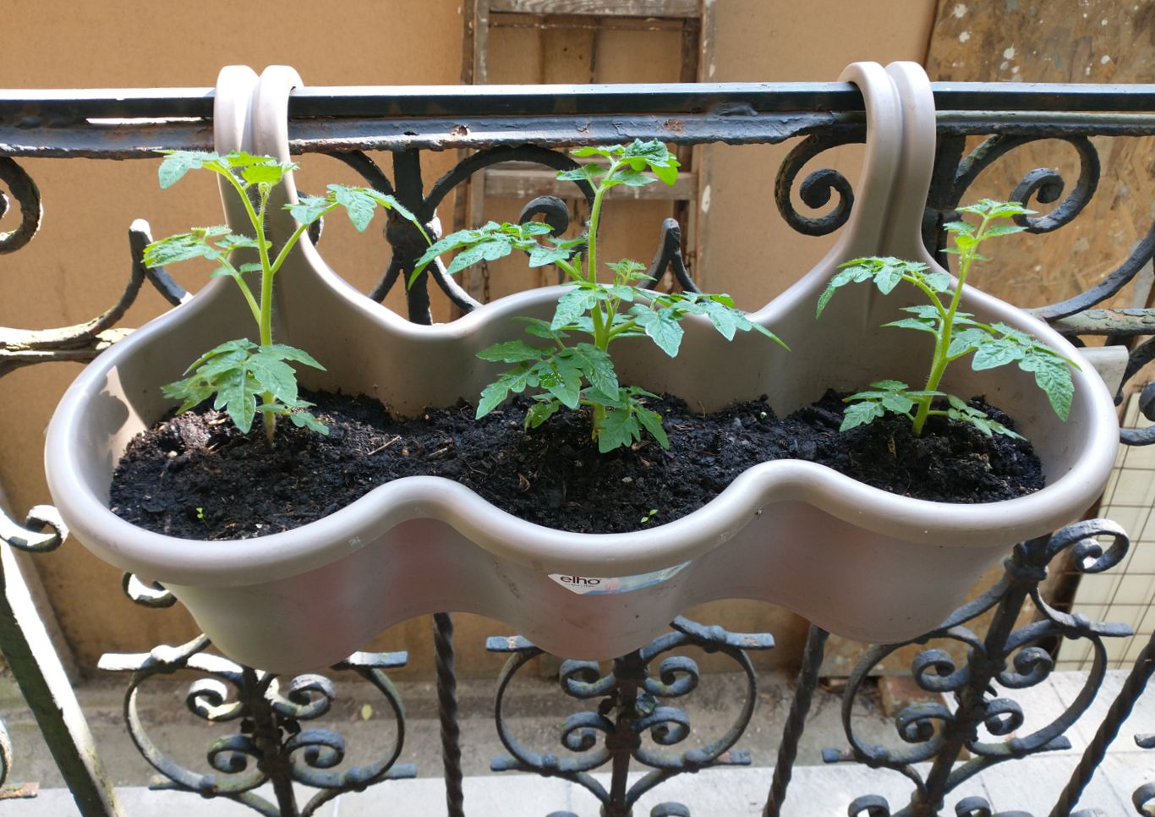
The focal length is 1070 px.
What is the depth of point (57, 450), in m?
0.546
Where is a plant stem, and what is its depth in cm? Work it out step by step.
Position in the image: (265, 306)
Edges: (262, 186), (269, 442)
Size in pixels = √((269 - 262)² + (442 - 186)²) = 256 px
Actual size ≈ 14.1 cm
Depth = focal length · actual size / size in pixels = 1070 · 14.1 / 256 = 58.9 cm
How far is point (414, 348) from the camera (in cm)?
64.1
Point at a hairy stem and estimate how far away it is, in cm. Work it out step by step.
Position in the image: (947, 327)
Edges: (915, 435), (984, 216)
Size in pixels = √((984 - 915)² + (435 - 216)²) = 230 px
Actual size ≈ 13.0 cm
Depth = focal length · actual size / size in pixels = 1070 · 13.0 / 230 = 60.5 cm
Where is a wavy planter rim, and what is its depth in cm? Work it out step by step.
Position in the image: (652, 543)
Edges: (53, 495), (1104, 390)
Size in pixels = √((1104 - 53)² + (495 - 390)²) = 1056 px
Actual size ≈ 53.6 cm
Depth = focal length · actual size / size in pixels = 1070 · 53.6 / 1056 = 54.3 cm
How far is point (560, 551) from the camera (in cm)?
51.7
